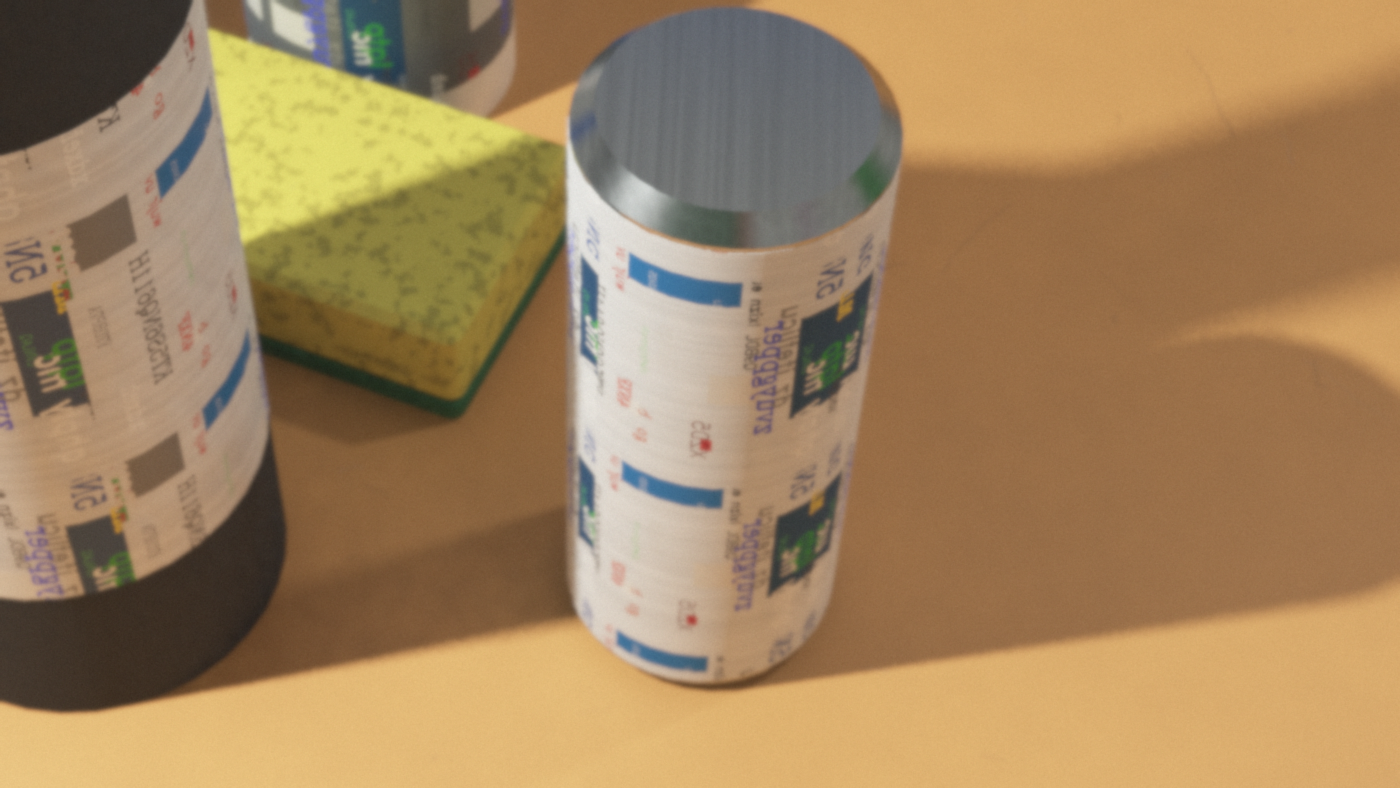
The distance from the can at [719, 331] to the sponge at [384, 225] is 141 mm.
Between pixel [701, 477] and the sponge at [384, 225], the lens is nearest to pixel [701, 477].
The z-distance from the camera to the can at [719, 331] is 372 mm.
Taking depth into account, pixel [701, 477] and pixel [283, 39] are 179 mm apart.
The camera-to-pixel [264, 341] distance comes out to 501 mm.
